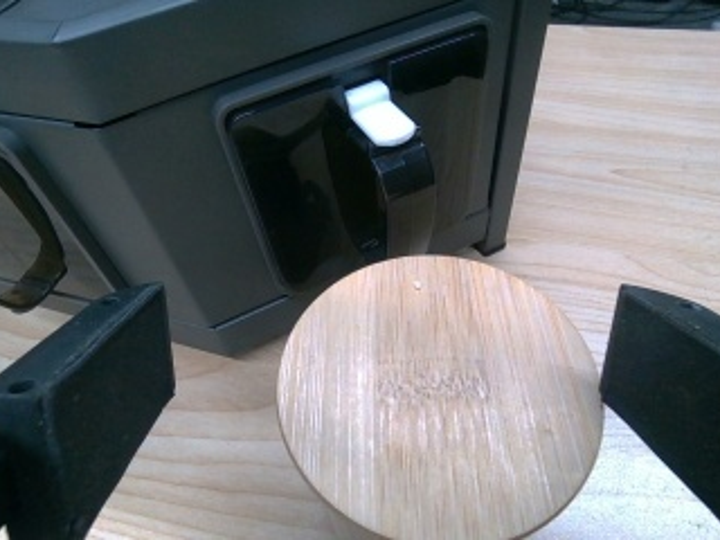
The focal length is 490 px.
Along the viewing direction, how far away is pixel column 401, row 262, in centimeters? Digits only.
12.4
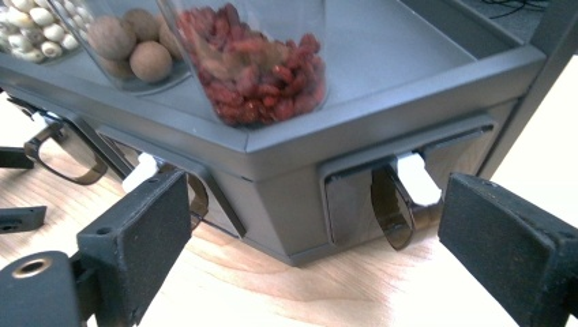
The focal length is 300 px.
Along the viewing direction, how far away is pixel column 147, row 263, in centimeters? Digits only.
7.0
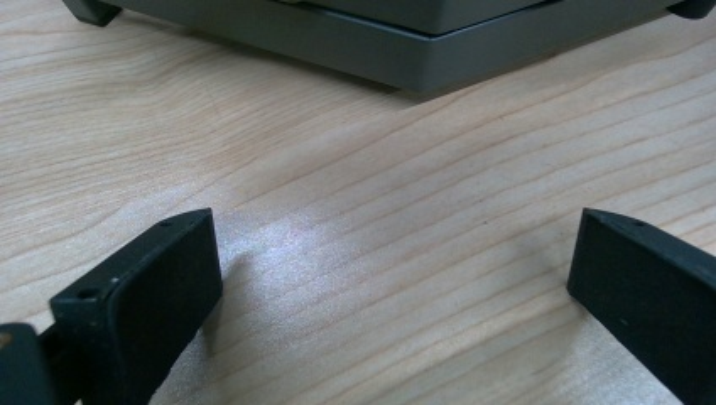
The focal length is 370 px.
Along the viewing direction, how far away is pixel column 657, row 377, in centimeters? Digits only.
6.5
